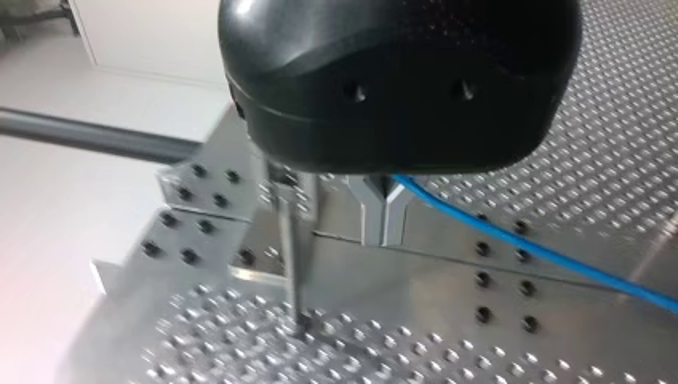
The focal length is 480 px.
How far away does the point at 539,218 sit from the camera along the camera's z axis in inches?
15.98

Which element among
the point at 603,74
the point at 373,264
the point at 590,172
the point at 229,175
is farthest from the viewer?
the point at 603,74

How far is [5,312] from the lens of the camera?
3.613 feet

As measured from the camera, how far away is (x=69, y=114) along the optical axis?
1.603m

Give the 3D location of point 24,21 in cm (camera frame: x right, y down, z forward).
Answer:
(-123.3, -70.1, 188.1)

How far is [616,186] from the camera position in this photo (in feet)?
1.446

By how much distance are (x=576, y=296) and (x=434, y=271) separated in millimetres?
102

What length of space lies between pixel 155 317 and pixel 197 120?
4.535 feet

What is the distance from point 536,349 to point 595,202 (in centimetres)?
17.0

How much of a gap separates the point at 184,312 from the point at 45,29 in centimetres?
212.7

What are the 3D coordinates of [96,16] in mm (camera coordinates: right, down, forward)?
(-833, -628, 1649)

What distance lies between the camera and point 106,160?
1.470 m

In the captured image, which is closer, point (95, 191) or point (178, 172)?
point (178, 172)

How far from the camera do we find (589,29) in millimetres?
677

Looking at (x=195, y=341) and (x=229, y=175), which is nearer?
(x=195, y=341)

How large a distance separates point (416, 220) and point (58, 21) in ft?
6.944

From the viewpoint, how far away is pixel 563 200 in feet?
1.388

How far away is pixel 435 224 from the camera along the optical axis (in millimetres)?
394

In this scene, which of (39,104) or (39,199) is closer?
(39,199)

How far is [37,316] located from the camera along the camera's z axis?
1.100 metres

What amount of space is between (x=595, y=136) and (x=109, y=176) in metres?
1.320

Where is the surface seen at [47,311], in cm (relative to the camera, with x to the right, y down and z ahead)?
(-67.3, 24.7, 111.0)

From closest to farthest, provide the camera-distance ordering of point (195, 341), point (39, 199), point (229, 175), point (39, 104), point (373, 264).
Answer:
1. point (195, 341)
2. point (373, 264)
3. point (229, 175)
4. point (39, 199)
5. point (39, 104)
